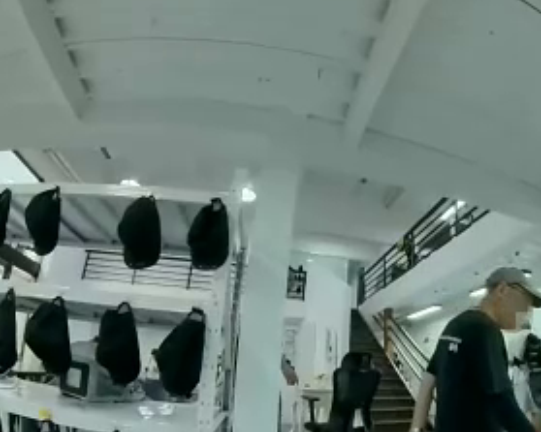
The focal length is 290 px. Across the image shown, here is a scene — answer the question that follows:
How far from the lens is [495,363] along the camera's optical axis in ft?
2.248

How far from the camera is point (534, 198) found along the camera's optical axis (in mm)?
1921

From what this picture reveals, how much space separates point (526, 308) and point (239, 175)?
4.133 ft

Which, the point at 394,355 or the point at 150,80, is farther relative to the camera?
the point at 394,355

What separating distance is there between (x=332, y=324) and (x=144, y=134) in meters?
2.837

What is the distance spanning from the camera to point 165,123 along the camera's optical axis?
198.8 cm

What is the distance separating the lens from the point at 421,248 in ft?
14.976

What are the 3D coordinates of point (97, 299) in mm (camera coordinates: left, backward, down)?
(600, -962, 248)

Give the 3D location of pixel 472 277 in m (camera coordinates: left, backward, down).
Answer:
(-3.043, -3.713, 0.810)

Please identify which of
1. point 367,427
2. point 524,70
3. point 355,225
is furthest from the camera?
point 355,225

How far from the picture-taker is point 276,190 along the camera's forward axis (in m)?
1.771

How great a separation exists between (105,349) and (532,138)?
2.642 metres

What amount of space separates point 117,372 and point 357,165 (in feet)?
5.714

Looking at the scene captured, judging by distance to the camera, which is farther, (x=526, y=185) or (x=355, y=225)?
(x=355, y=225)

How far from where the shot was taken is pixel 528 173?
187.3 centimetres

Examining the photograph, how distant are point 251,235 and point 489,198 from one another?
71.82 inches

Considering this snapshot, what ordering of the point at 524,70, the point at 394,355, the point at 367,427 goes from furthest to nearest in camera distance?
the point at 394,355 → the point at 367,427 → the point at 524,70

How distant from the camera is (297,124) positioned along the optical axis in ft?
6.630

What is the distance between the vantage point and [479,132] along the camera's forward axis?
5.774 ft

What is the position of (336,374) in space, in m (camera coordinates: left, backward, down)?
(-0.489, -2.069, 1.264)

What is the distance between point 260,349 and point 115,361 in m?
0.693

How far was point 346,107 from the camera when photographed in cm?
191.8

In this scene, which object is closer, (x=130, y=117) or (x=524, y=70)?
(x=524, y=70)
